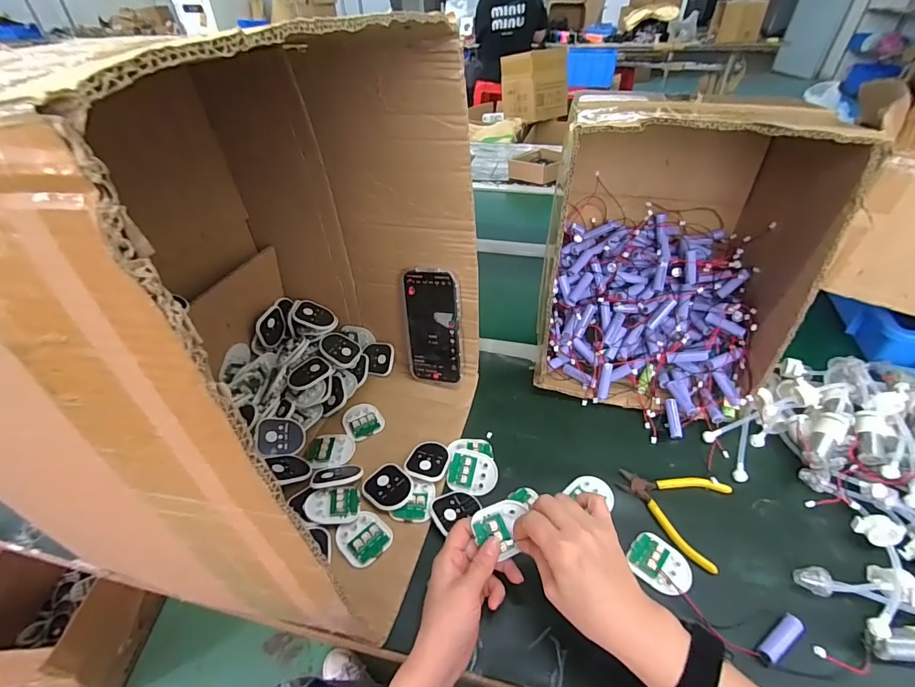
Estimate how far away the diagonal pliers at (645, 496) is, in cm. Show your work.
Edge pixels: (619, 487), (731, 487)
Actual size across the view ≈ 12.5 cm
Apparent size = 731 - 619 = 112 px
Focal length ≈ 420 px
Depth = focal length * actual size / apparent size = 420 * 12.5 / 112 = 46.9 cm
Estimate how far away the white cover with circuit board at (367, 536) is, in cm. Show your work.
Edge pixels: (342, 554), (385, 522)
Actual size across the view ≈ 5.7 cm
Apparent size = sqrt((385 - 342)^2 + (554 - 522)^2) = 54 px
Depth = focal length * actual size / apparent size = 420 * 5.7 / 54 = 44.3 cm
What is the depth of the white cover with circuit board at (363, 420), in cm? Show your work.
Edge pixels: (344, 429), (380, 412)
Actual size across the view ≈ 5.4 cm
Apparent size = sqrt((380 - 344)^2 + (429 - 412)^2) = 40 px
Depth = focal length * actual size / apparent size = 420 * 5.4 / 40 = 56.7 cm
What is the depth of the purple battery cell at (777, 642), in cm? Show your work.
Edge pixels: (798, 618), (763, 660)
Actual size across the view ≈ 4.9 cm
Apparent size = sqrt((798 - 763)^2 + (660 - 618)^2) = 55 px
Depth = focal length * actual size / apparent size = 420 * 4.9 / 55 = 37.4 cm
